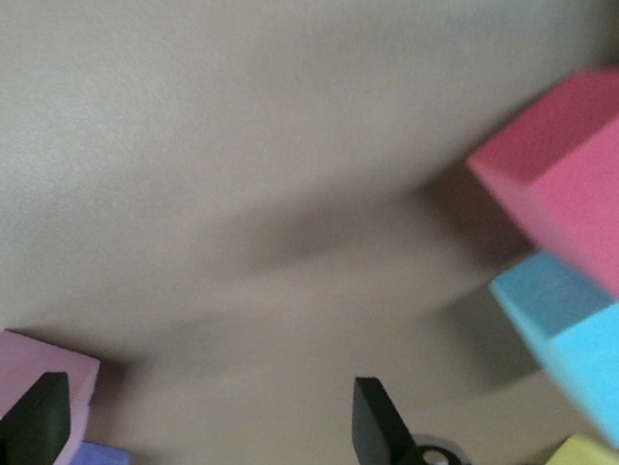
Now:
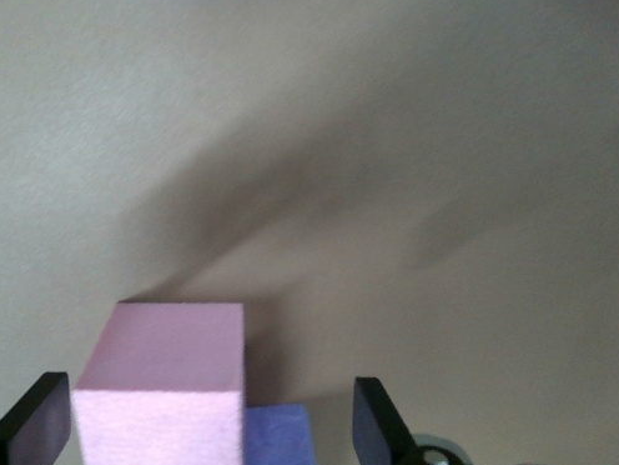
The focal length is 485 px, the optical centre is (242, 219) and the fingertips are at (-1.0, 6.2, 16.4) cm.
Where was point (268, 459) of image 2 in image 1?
out of view
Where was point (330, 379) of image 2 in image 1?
[154, 440]
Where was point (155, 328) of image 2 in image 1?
[22, 360]
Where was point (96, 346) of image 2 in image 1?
out of view
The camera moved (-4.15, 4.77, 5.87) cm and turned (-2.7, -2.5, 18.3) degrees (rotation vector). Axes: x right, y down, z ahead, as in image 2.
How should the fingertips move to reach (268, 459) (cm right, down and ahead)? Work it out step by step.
In image 1: out of view, so can't triangulate
Depth by eye ≈ 21.2 cm
Right of the camera = (x - centre x) * depth / focal length = (268 - 242) * 21.2 / 485 = 1.1 cm
Down from the camera = (y - centre y) * depth / focal length = (459 - 219) * 21.2 / 485 = 10.5 cm
From the fingertips = (right, down, depth) - fingertips = (1.1, 10.5, 21.2) - (-1.0, 6.2, 16.4) = (2.1, 4.3, 4.8) cm
Between the fingers? no
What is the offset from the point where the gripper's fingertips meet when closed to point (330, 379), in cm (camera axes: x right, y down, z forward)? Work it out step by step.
In image 1: (154, 440)
Lens distortion: small
Without the rotation = (154, 440) rotated by (2.7, 2.5, -18.3) degrees = (245, 425)
Disparity in x = 245 - 330 = -85 px
Pixels from centre = 245 - 242 = 3 px
Depth = (focal length * move right - pixels from centre * move ahead) / disparity = (485 * (-4.15) - 3 * 5.87) / (-85) = (-2012.75 - 17.61) / (-85) = -2030.36 / (-85) = 23.9 cm
Right of the camera = (x - centre x) * depth / focal length = (330 - 242) * 23.9 / 485 = 4.3 cm
Down from the camera = (y - centre y) * depth / focal length = (379 - 219) * 23.9 / 485 = 7.9 cm
From the fingertips = (right, down, depth) - fingertips = (4.3, 7.9, 23.9) - (-1.0, 6.2, 16.4) = (5.3, 1.7, 7.5) cm
Between the fingers? no
